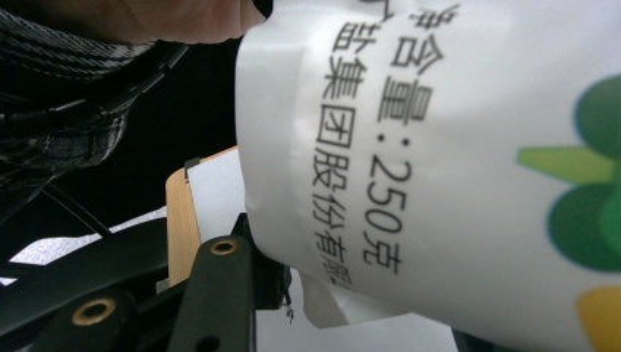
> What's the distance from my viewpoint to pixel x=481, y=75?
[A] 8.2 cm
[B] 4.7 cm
[B]
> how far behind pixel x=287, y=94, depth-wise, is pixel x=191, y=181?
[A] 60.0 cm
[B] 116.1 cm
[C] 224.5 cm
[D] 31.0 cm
[D]
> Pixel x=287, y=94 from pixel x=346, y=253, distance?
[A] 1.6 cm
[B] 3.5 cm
[B]
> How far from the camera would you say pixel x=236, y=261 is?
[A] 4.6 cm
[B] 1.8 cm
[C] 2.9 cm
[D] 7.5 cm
[D]
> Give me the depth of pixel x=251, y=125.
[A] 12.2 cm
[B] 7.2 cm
[B]
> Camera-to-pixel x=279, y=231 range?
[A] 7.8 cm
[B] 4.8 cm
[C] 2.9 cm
[A]
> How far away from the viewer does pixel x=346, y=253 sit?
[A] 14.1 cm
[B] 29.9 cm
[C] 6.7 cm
[C]
